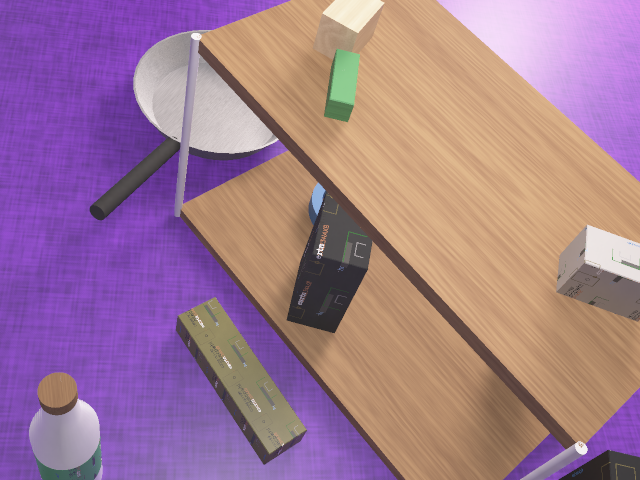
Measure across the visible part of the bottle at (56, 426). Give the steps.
Actual span ~ 5.9 cm
Edges: (29, 428), (98, 424)
Span in the image = sqrt((98 - 29)**2 + (428 - 424)**2) = 69 px
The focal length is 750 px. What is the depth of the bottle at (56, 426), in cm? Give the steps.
Depth = focal length * actual span / span in the image = 750 * 5.9 / 69 = 64.1 cm
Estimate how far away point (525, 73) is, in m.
1.308
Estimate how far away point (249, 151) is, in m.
1.019
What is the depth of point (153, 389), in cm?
85.3
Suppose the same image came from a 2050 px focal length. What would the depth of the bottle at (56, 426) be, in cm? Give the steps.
Depth = focal length * actual span / span in the image = 2050 * 5.9 / 69 = 175.3 cm
